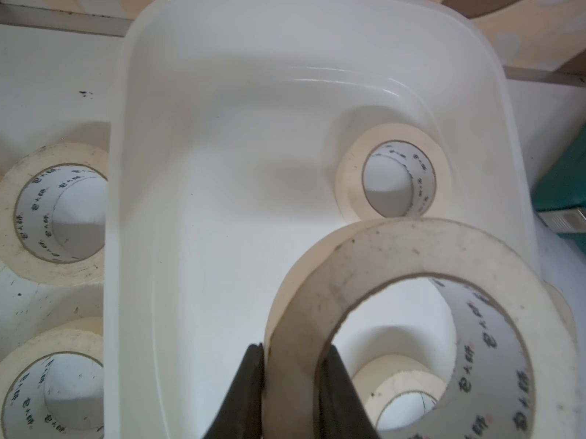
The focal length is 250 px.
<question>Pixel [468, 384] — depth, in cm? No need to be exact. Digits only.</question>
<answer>10</answer>
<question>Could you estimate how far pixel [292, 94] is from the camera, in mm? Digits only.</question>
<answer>275</answer>
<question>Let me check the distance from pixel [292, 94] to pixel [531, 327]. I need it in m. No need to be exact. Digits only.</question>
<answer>0.27</answer>
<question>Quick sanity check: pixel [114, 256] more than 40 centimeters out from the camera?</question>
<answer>no</answer>
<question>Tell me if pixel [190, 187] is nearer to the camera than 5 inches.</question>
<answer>no</answer>
